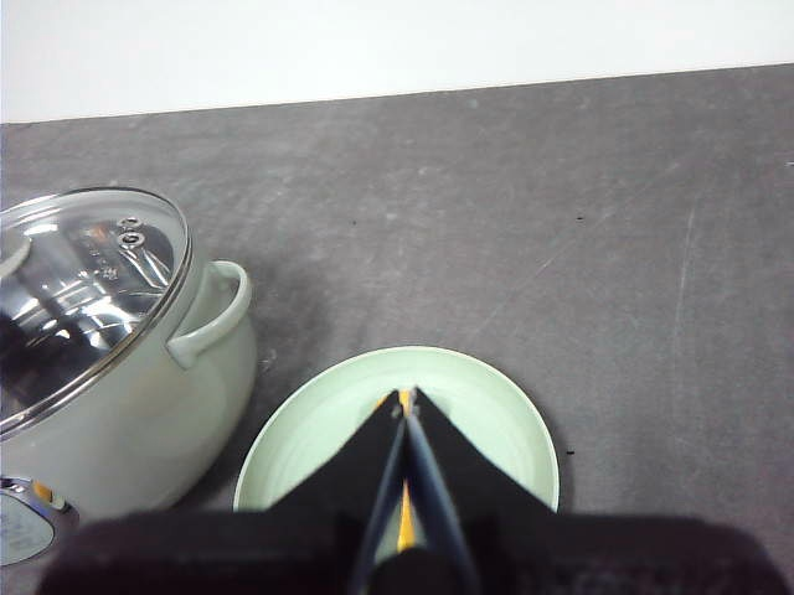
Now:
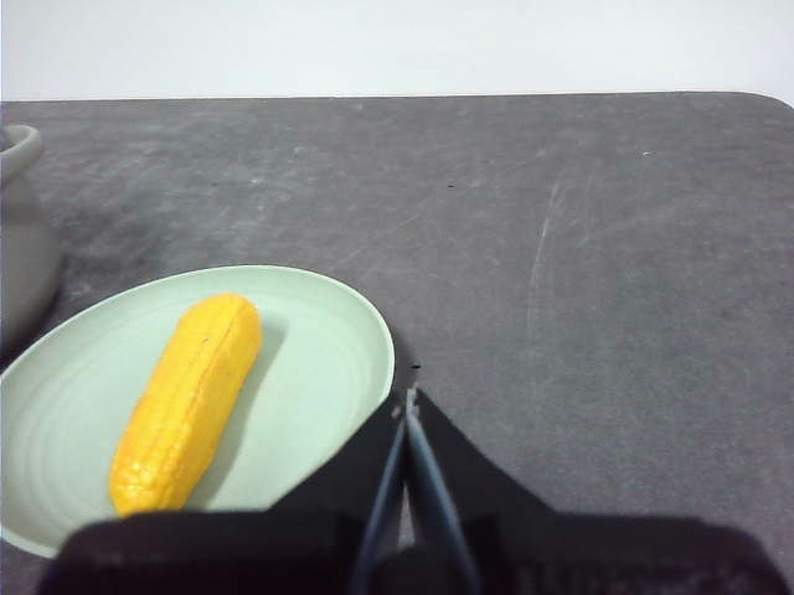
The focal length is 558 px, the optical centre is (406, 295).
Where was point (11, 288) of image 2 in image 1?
[235, 389]
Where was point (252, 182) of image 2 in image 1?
[388, 219]
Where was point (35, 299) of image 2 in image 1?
[248, 388]
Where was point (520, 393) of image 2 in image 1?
[670, 487]
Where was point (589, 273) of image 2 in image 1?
[732, 339]
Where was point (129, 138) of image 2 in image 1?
[265, 162]
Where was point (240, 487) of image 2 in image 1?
hidden
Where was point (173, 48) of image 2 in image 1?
[289, 56]
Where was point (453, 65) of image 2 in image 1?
[571, 49]
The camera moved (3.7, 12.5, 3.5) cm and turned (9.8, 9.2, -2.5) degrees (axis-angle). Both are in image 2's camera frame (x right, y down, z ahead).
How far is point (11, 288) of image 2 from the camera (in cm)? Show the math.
Same point in image 1: (235, 389)
Lens distortion: small
With the camera's turn undone = (235, 389) rotated by (-9.8, -9.2, 2.5) degrees = (113, 491)
Shift in y = 491 - 288 = 203 px
Pixels from centre = 491 - 295 = 196 px
Depth = (focal length * move down - pixels from centre * move ahead) / shift = (558 * 12.5 - 196 * 3.5) / 203 = (6975 - 686) / 203 = 6289 / 203 = 31.0 cm
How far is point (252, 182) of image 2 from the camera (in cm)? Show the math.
Same point in image 1: (388, 219)
Lens distortion: small
With the camera's turn undone = (388, 219) rotated by (-9.8, -9.2, 2.5) degrees = (299, 312)
Shift in y = 312 - 182 = 130 px
Pixels from centre = 312 - 295 = 17 px
Depth = (focal length * move down - pixels from centre * move ahead) / shift = (558 * 12.5 - 17 * 3.5) / 130 = (6975 - 59.5) / 130 = 6915.5 / 130 = 53.2 cm
